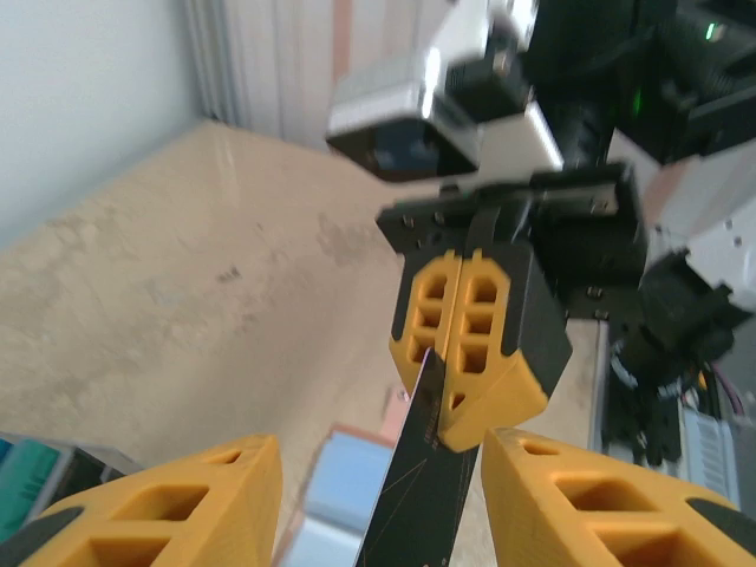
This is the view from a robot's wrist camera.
### Along the tool's pointing axis, how far past the tip is the thin credit card near [416, 519]?
2.6 centimetres

### The thin credit card near [416, 519]: lateral and vertical shift needed to align the TCP?
A) 1.2 centimetres to the right, 5.7 centimetres up
B) 1.2 centimetres to the right, 5.7 centimetres down
B) 1.2 centimetres to the right, 5.7 centimetres down

